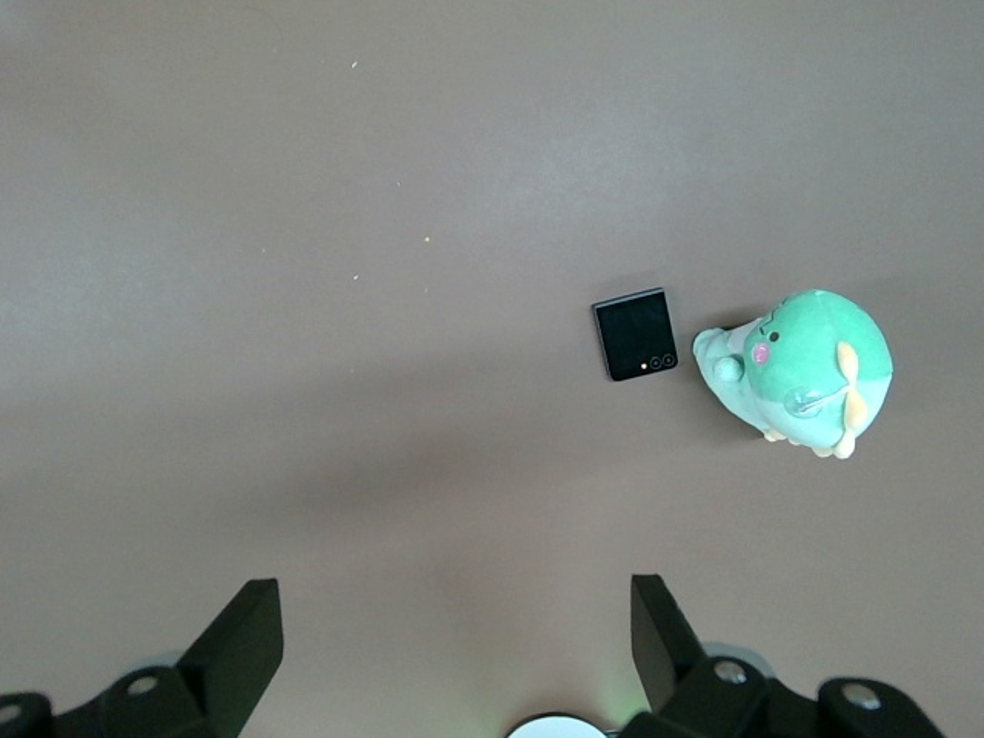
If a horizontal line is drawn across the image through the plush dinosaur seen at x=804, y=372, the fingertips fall below it.
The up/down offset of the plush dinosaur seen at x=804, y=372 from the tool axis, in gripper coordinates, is 1 inch up.
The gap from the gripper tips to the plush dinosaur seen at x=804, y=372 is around 15 inches.
